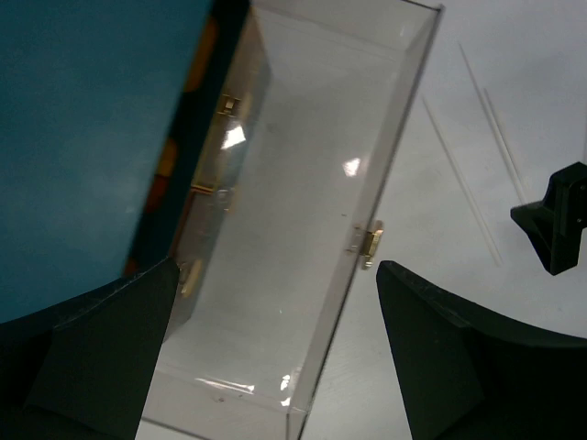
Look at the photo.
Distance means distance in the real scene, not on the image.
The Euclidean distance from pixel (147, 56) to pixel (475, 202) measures 38.7 cm.
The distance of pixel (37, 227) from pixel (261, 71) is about 31.8 cm.
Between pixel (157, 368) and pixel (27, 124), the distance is 34.8 cm.
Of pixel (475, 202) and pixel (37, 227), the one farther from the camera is pixel (475, 202).
